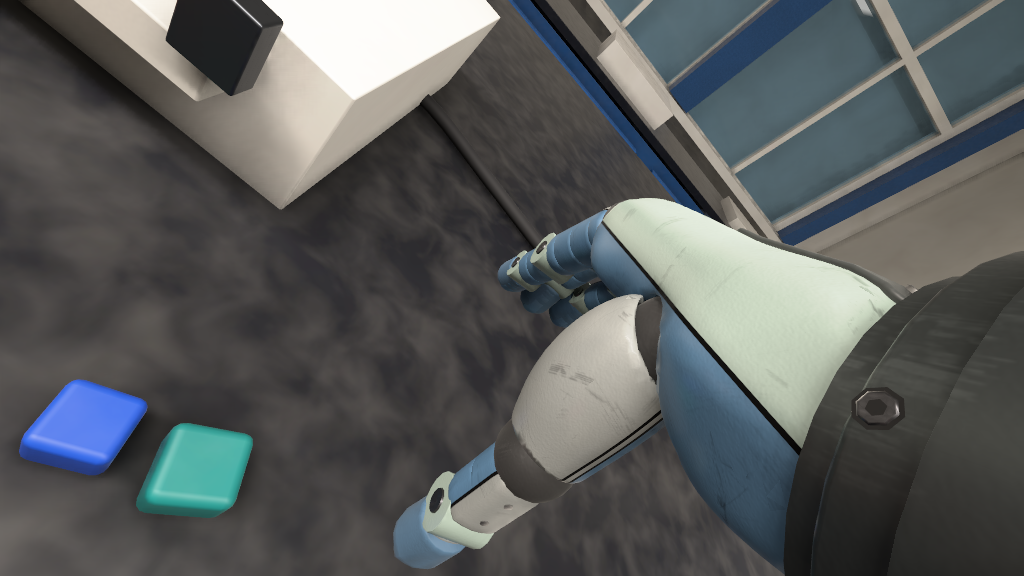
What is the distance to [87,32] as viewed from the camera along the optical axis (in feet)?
1.000

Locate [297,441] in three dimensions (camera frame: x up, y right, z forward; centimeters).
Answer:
(-10.1, -14.2, 28.8)

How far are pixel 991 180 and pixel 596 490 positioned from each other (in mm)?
4308

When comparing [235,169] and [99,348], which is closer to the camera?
[99,348]

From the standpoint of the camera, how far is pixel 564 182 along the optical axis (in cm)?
85.5

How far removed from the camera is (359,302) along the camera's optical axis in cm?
37.7

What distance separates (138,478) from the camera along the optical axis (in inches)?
8.90

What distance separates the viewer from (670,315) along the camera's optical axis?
0.070 m

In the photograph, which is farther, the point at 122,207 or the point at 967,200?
the point at 967,200

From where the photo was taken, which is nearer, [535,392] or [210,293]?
[535,392]

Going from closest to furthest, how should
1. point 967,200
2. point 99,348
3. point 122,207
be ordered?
point 99,348
point 122,207
point 967,200

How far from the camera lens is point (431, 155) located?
0.569 m

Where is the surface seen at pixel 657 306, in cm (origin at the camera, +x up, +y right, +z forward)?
(-0.3, 2.6, 7.7)

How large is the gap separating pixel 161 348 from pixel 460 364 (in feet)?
0.759

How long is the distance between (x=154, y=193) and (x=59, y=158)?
4.8 centimetres

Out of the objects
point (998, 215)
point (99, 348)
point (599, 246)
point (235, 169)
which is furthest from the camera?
point (998, 215)

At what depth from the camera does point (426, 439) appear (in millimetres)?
357

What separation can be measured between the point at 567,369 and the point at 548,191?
72.6cm

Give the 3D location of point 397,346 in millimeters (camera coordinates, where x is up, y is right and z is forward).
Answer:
(-51, -100, 382)

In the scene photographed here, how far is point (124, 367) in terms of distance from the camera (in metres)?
0.244

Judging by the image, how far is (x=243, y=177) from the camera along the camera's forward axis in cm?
35.4

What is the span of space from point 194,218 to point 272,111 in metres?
0.095

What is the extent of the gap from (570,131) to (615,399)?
105.5 centimetres
